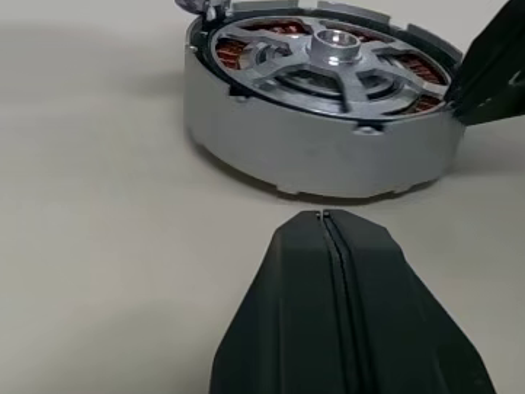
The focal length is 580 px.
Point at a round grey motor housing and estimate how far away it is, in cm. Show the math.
Position in the image: (320, 101)
Opposite edges: (185, 90), (450, 107)
Size in pixels = sqrt((450 - 185)**2 + (107 - 90)**2) = 266 px
Actual size ~ 8.0 cm
Distance from the camera = focal length * actual size / size in pixels = 580 * 8.0 / 266 = 17.4 cm
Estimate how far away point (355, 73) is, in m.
0.180
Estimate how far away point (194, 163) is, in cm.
18.8
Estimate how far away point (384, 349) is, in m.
0.061
